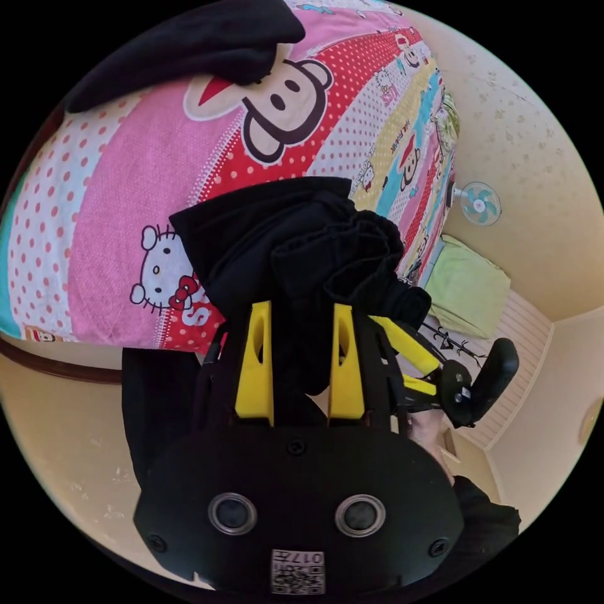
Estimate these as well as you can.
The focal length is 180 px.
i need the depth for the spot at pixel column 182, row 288 15.9 centimetres
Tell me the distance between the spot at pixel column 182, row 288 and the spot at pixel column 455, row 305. 236.6 centimetres
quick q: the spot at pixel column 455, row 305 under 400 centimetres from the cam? Yes
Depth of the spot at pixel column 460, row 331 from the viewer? 164.1 centimetres
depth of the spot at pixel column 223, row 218 15.2 centimetres
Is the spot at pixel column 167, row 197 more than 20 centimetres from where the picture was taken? No
